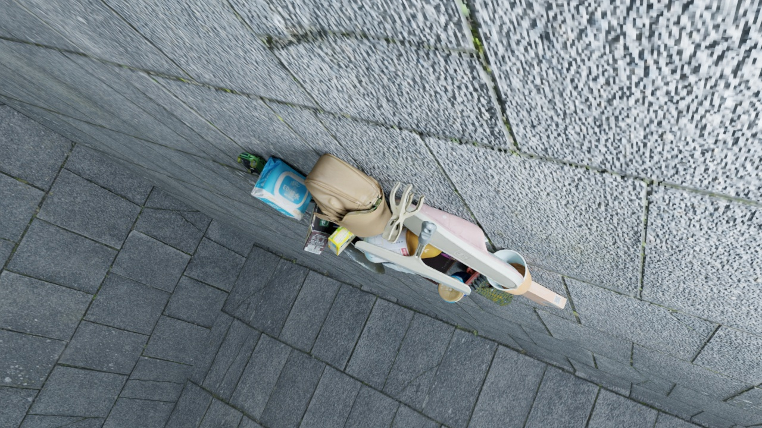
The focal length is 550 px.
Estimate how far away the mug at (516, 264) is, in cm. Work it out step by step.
Edges: (509, 249), (509, 293)
Actual size: about 8.6 cm
Size in the image = 293 - 249 = 44 px
Distance = focal length * actual size / size in the image = 550 * 8.6 / 44 = 107.5 cm
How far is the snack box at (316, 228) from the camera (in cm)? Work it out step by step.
Edges: (314, 201), (309, 252)
Actual size: about 11.1 cm
Size in the image = sqrt((314 - 309)^2 + (252 - 201)^2) = 51 px
Distance = focal length * actual size / size in the image = 550 * 11.1 / 51 = 119.7 cm
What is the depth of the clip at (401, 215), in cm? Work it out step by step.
Edges: (423, 195), (388, 241)
Actual size: about 9.8 cm
Size in the image = sqrt((423 - 388)^2 + (241 - 195)^2) = 58 px
Distance = focal length * actual size / size in the image = 550 * 9.8 / 58 = 92.9 cm
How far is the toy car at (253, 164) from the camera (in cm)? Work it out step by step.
Edges: (237, 156), (263, 168)
Actual size: about 6.1 cm
Size in the image = sqrt((263 - 237)^2 + (168 - 156)^2) = 29 px
Distance = focal length * actual size / size in the image = 550 * 6.1 / 29 = 115.7 cm
